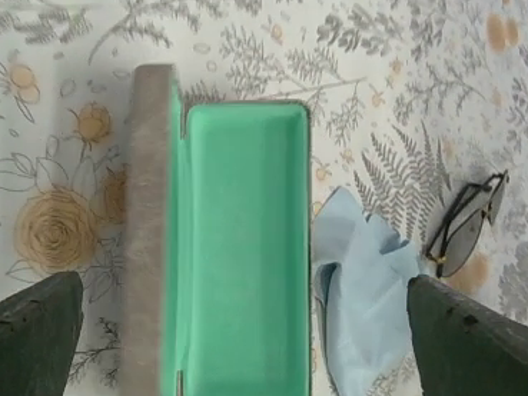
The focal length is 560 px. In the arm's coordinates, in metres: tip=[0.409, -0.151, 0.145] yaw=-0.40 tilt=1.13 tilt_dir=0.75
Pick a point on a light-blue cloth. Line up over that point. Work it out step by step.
Light-blue cloth: pixel (365, 265)
Going straight down, the gripper lands at: (40, 277)
Error right in the picture: about 0.235 m
Error up in the picture: about 0.010 m
Picture right, in the arm's axes = (cos(yaw), sin(yaw)) = (cos(-0.40), sin(-0.40)) = (0.921, -0.389)
Picture up, in the arm's axes = (-sin(yaw), cos(yaw)) = (0.389, 0.921)
Move = error right * picture right + error up * picture up = 0.235 * (0.921, -0.389) + 0.010 * (0.389, 0.921) = (0.220, -0.082) m
New position = tip + move = (0.409, -0.151) + (0.220, -0.082) = (0.629, -0.233) m
Length of the move = sqrt(0.220^2 + (-0.082)^2) = 0.235 m
Already lined up (within 0.02 m)? 0.235 >= 0.02, so no
